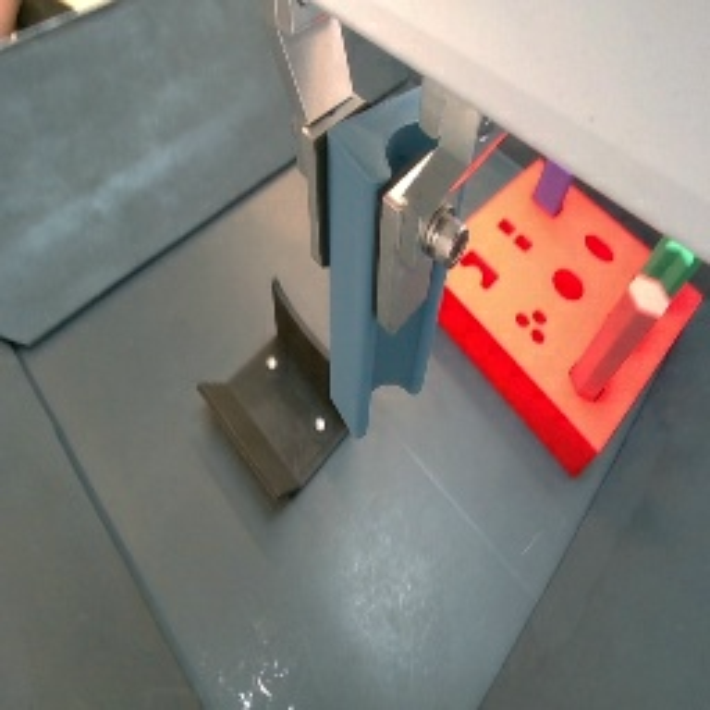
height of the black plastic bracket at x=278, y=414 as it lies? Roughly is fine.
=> 5 cm
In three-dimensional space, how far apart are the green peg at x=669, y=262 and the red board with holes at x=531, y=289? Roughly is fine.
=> 13 cm
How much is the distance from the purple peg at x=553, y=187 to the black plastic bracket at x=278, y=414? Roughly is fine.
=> 38 cm
